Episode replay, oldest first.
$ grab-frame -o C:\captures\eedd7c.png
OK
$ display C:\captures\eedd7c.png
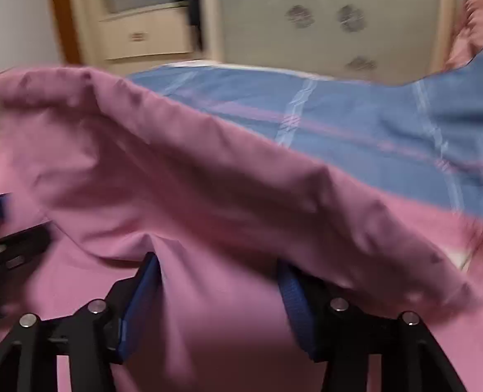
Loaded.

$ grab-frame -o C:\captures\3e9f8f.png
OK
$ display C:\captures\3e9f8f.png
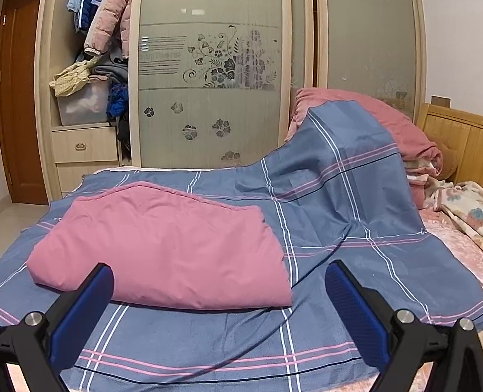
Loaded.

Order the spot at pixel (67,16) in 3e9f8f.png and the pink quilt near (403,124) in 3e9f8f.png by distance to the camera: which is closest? The pink quilt near (403,124) in 3e9f8f.png.
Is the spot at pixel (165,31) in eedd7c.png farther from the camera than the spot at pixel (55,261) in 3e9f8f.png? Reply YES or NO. YES.
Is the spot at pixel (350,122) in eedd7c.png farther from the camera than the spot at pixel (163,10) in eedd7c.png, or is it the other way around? The spot at pixel (163,10) in eedd7c.png.
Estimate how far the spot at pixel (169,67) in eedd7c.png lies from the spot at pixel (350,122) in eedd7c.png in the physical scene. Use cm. 57.0 cm.
